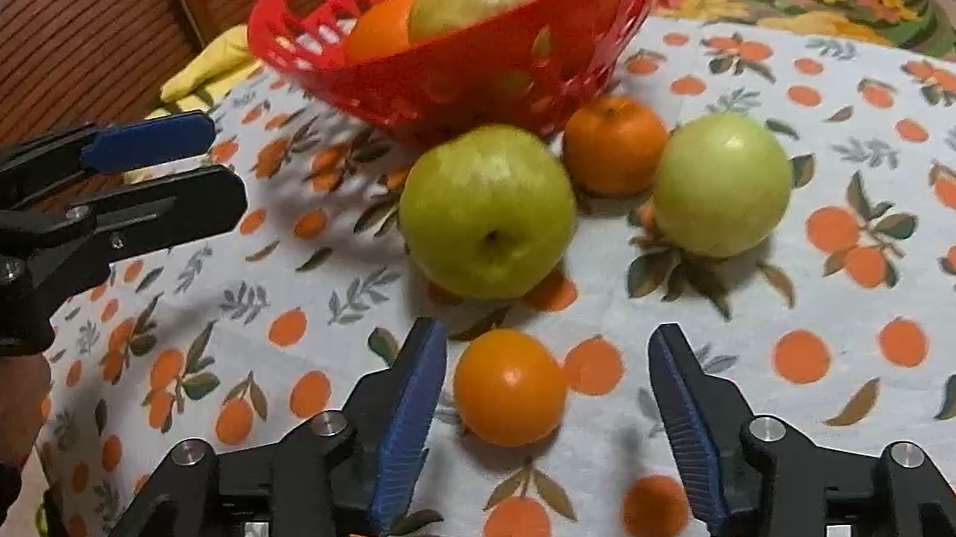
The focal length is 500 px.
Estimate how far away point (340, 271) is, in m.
0.216
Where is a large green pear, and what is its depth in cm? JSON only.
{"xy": [488, 213], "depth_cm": 15.2}
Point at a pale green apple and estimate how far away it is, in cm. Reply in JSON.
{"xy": [721, 185], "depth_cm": 15.7}
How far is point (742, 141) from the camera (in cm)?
16.0
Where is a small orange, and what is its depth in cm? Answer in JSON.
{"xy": [510, 387], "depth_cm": 13.1}
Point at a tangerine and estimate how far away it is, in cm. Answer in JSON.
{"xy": [614, 146], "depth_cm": 19.8}
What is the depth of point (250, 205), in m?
0.269
